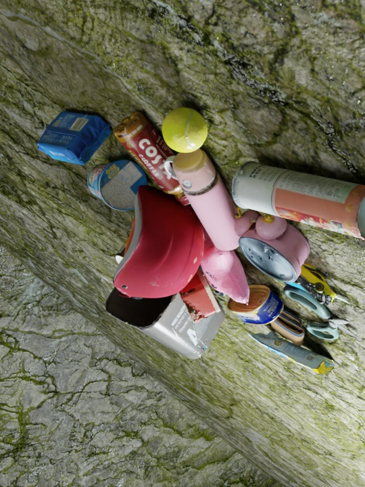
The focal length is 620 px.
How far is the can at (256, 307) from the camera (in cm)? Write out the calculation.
Edge pixels: (249, 286), (280, 314)
True span across the view ≈ 8.9 cm
Span in pixels = √((280 − 249)² + (314 − 286)²) = 42 px
Depth = focal length × true span ÷ span in pixels = 620 × 8.9 ÷ 42 = 131.4 cm
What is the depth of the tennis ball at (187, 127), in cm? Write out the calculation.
Edge pixels: (161, 130), (208, 130)
True span across the view ≈ 6.8 cm
Span in pixels = 208 − 161 = 47 px
Depth = focal length × true span ÷ span in pixels = 620 × 6.8 ÷ 47 = 89.7 cm
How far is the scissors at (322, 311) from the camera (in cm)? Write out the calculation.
Edge pixels: (284, 288), (356, 337)
True span across the view ≈ 17.2 cm
Span in pixels = √((356 − 284)² + (337 − 288)²) = 87 px
Depth = focal length × true span ÷ span in pixels = 620 × 17.2 ÷ 87 = 122.6 cm
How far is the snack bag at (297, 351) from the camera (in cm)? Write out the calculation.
Edge pixels: (254, 333), (331, 369)
True span across the view ≈ 19.3 cm
Span in pixels = √((331 − 254)² + (369 − 333)²) = 85 px
Depth = focal length × true span ÷ span in pixels = 620 × 19.3 ÷ 85 = 140.8 cm
